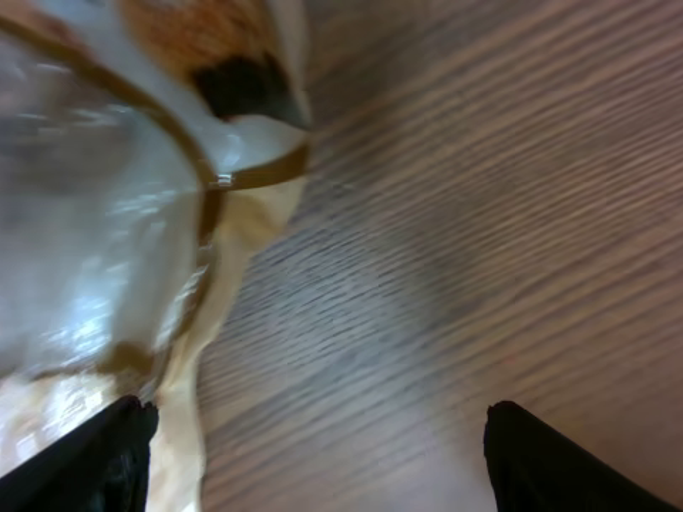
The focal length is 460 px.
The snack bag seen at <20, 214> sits 11 cm from the camera.
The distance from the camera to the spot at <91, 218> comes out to 11 cm.
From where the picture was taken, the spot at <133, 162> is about 11 cm away.
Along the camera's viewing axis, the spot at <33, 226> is 11 cm out.
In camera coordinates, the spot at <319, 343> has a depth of 15 cm.
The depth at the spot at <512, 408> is 9 cm.
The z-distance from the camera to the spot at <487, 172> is 14 cm.
